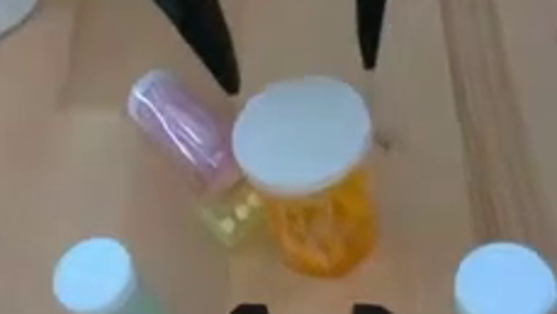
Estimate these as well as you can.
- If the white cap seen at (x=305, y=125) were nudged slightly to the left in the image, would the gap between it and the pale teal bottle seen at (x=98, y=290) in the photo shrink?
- Yes
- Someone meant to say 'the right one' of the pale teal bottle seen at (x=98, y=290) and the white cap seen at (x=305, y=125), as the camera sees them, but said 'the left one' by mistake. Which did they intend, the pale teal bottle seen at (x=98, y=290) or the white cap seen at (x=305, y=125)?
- The white cap
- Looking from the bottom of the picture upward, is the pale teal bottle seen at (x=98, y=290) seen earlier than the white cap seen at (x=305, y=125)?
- Yes
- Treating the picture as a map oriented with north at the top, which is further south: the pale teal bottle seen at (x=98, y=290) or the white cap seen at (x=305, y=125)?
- The pale teal bottle
